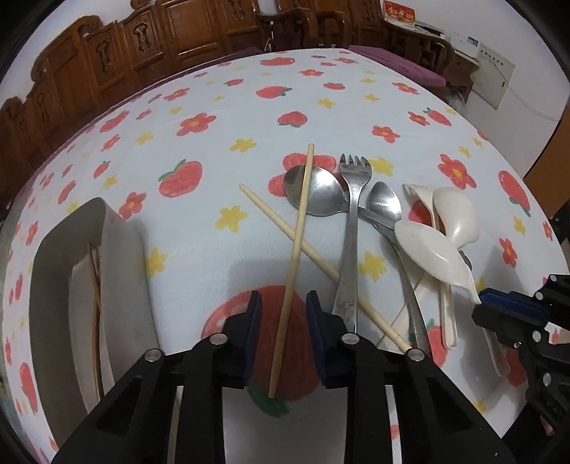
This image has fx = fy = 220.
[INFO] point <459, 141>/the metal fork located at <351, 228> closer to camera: metal fork located at <351, 228>
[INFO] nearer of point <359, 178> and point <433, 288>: point <433, 288>
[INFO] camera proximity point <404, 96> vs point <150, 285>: point <150, 285>
